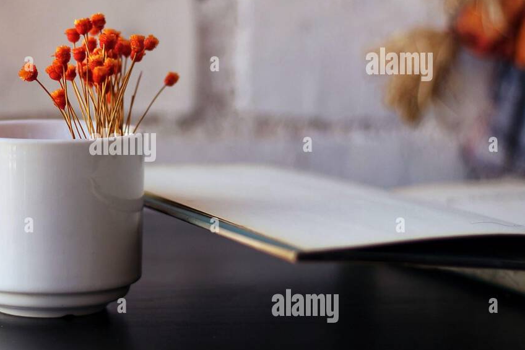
The white ceramic mug at (36, 218) closer than 40cm to the lens?
(A) No (B) Yes
(A) No
What is the depth value of the mug rim at (25, 140)?
(A) 100.0cm (B) 53.7cm
(B) 53.7cm
From where this photo was taken, how far away is the dried flower bouquet at (96, 78)?
(A) 28.5cm (B) 55.8cm
(B) 55.8cm
The spot at pixel (327, 250) is how far from the camera?
(A) 78.2cm (B) 48.3cm
(B) 48.3cm
Depth of the spot at pixel (13, 154) from the viewer?
(A) 94.5cm (B) 53.8cm
(B) 53.8cm
Judging from the image, how far is the mug rim at (25, 140) from the dried flower bouquet at (96, 78)?
(A) 4.3cm (B) 7.0cm
(A) 4.3cm
Between the spot at pixel (397, 249) and the mug base at (47, 303), what's the distance?
(A) 4.5cm (B) 8.0cm (C) 14.3cm
(C) 14.3cm
